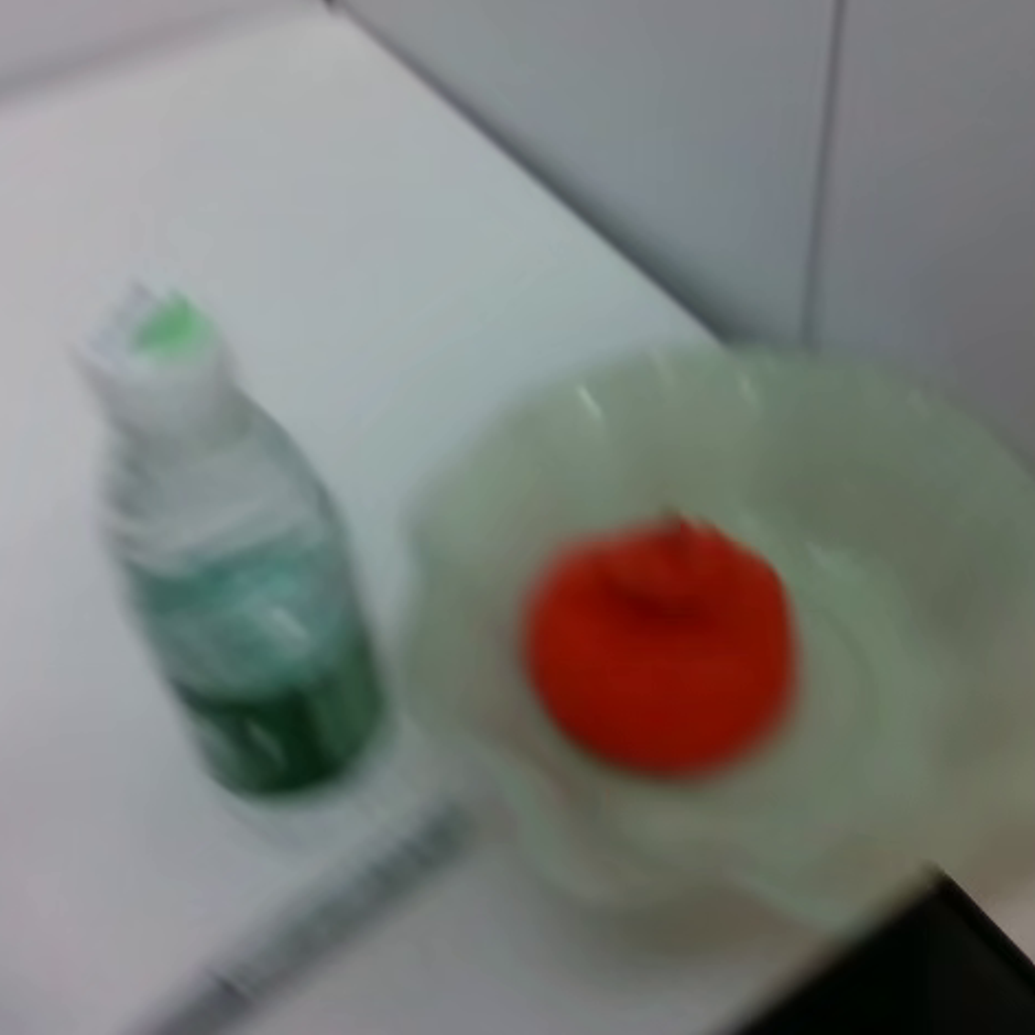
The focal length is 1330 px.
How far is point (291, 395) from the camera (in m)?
0.533
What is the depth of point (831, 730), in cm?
42.6
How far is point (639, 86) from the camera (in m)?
0.549
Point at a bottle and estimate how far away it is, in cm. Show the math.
Location: (225, 538)
Edge pixels: (124, 579), (329, 500)
Size in pixels = √((329 - 124)² + (579 - 500)²) = 220 px
Real size ≈ 5.3 cm
Depth = focal length × real size / size in pixels = 1330 × 5.3 / 220 = 32.0 cm
